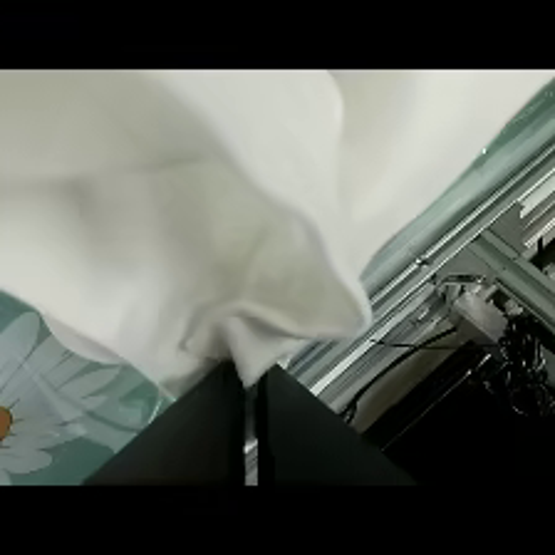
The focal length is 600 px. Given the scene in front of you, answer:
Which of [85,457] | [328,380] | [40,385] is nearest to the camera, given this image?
[40,385]

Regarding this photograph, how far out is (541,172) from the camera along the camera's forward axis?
414 millimetres

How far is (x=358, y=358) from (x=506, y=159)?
0.193 metres

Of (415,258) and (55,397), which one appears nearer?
(55,397)

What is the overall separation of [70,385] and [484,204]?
11.62 inches

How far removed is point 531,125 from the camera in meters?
0.367

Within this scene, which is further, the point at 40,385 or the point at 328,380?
the point at 328,380

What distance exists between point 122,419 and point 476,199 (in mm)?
268

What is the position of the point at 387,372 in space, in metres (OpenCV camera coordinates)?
(0.120, 0.080, 0.553)

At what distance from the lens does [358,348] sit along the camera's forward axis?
1.517 ft

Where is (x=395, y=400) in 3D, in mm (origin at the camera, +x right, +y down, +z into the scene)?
(136, 113, 591)

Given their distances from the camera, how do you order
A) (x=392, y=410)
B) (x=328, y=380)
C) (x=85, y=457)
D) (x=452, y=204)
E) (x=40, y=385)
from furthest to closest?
(x=392, y=410) → (x=328, y=380) → (x=452, y=204) → (x=85, y=457) → (x=40, y=385)

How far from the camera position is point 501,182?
1.313 feet

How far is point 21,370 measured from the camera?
19.8cm

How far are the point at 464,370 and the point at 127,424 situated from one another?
39.6 cm

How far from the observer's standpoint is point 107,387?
0.243m

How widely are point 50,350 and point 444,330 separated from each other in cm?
41.8

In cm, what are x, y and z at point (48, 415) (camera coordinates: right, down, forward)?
(-8.1, 5.0, 23.0)

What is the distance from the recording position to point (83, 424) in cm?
25.2

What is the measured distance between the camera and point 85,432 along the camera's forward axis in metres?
0.256

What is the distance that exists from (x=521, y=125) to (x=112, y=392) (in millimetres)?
278

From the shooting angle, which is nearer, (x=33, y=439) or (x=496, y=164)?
(x=33, y=439)

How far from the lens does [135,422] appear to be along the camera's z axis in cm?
27.9
